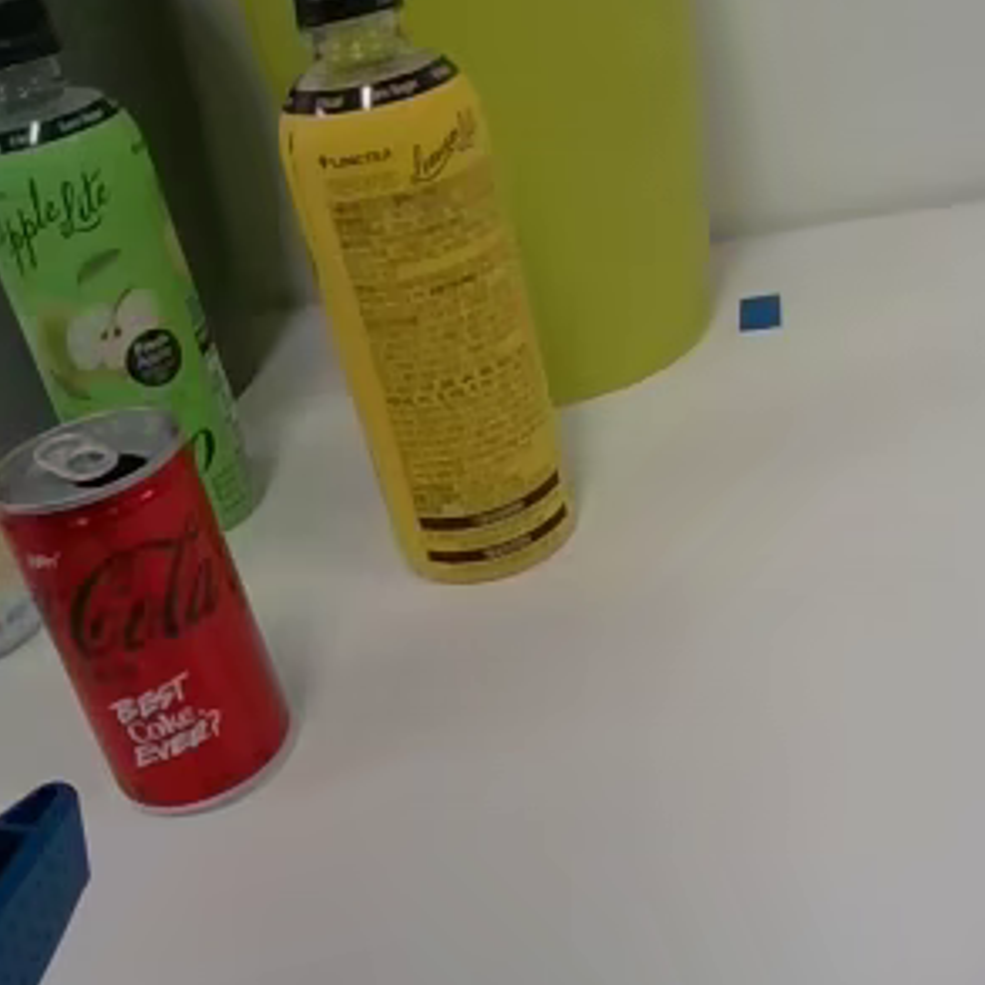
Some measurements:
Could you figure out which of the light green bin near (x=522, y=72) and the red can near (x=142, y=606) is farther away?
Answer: light green bin
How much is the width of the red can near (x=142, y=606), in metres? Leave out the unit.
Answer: 0.051
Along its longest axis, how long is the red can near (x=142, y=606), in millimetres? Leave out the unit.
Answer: 112
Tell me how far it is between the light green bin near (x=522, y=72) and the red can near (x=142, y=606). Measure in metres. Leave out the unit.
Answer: 0.248
